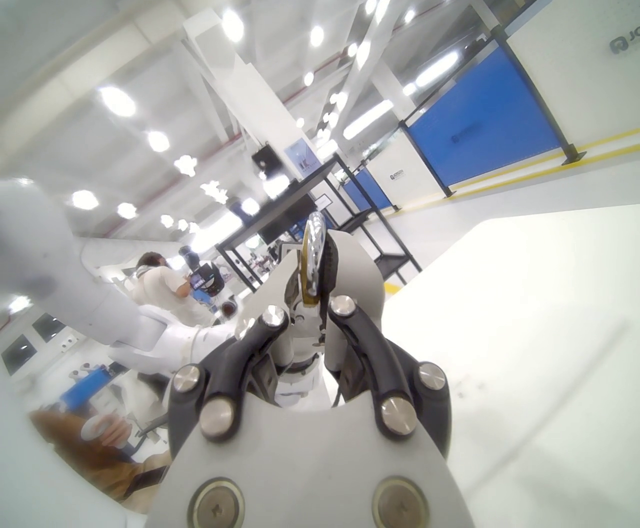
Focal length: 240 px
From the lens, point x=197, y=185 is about 6.04 meters away.
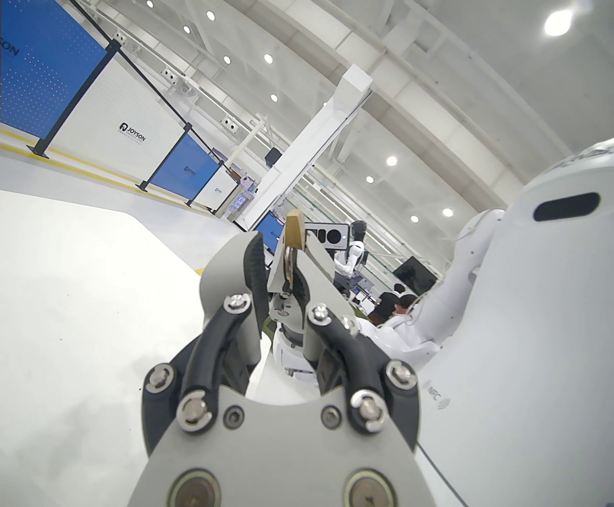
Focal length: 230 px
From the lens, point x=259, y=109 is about 6.41 meters away.
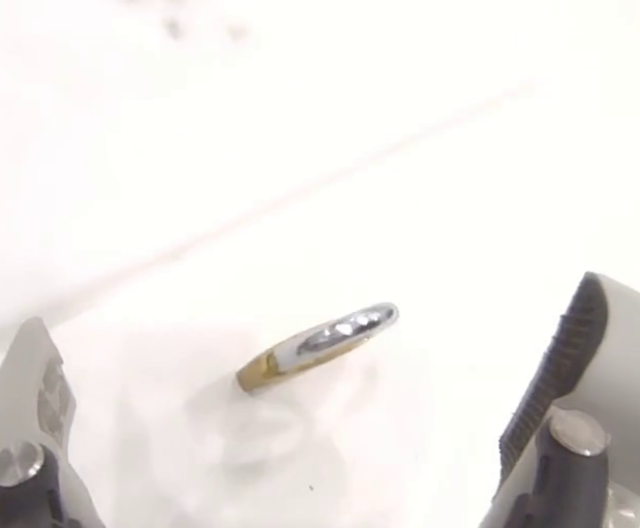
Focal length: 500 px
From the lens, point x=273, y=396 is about 0.18 meters away.
